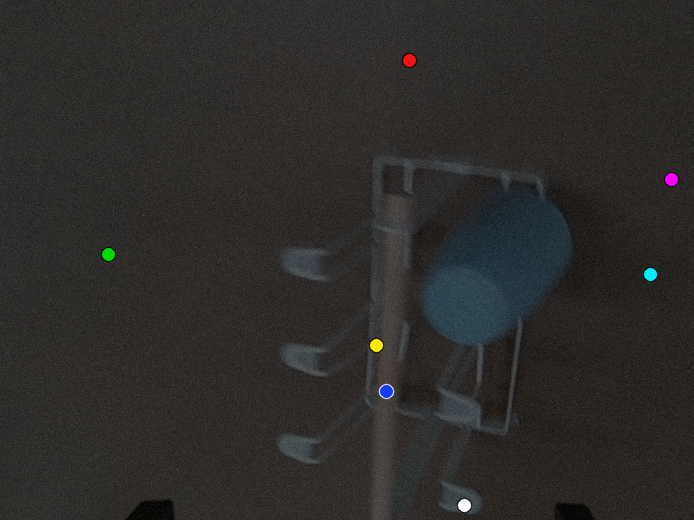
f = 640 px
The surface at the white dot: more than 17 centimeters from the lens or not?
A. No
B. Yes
B. Yes
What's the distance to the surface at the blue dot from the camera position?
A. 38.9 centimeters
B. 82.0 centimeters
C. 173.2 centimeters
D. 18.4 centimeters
A. 38.9 centimeters
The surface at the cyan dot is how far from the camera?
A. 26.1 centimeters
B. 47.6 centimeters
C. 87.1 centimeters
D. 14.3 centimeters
B. 47.6 centimeters
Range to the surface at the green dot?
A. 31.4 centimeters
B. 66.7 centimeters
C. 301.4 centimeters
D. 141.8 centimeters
B. 66.7 centimeters
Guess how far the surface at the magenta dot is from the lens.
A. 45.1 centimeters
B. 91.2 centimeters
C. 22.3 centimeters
A. 45.1 centimeters
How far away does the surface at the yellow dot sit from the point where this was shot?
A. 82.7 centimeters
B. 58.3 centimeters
B. 58.3 centimeters
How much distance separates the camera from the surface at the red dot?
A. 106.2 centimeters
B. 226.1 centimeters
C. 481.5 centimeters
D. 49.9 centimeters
D. 49.9 centimeters
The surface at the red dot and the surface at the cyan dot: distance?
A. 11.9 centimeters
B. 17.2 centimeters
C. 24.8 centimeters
C. 24.8 centimeters
